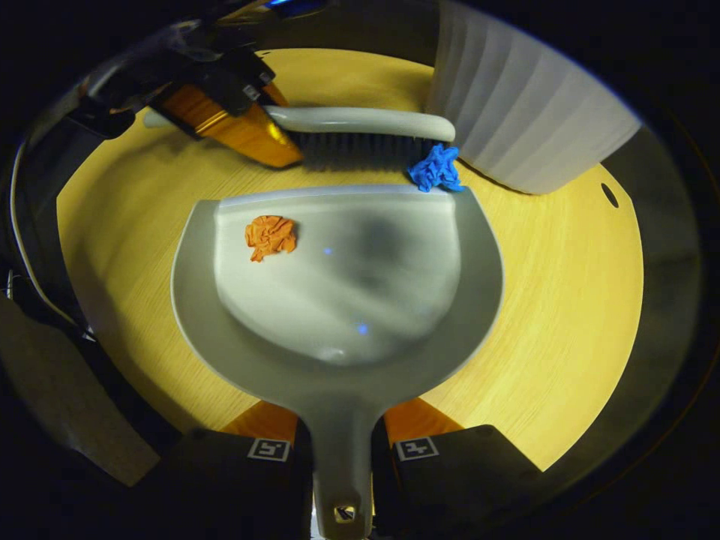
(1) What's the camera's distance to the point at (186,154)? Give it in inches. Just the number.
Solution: 8.2
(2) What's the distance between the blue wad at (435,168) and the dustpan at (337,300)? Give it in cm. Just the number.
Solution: 13.5
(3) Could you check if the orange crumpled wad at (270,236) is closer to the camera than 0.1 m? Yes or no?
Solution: No.
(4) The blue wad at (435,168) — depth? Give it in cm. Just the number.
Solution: 16.4
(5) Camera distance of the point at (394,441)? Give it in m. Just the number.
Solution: 0.073
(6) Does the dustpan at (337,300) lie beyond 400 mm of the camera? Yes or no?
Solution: No.
